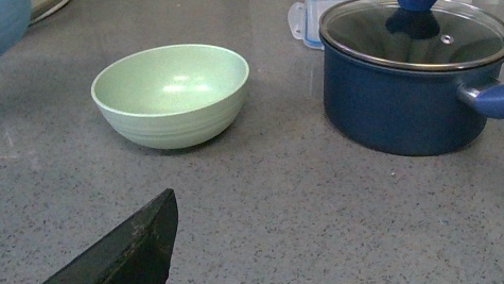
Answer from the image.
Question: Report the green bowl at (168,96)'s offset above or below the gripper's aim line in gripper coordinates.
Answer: 0.137 meters down

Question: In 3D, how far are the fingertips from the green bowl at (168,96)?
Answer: 0.365 meters

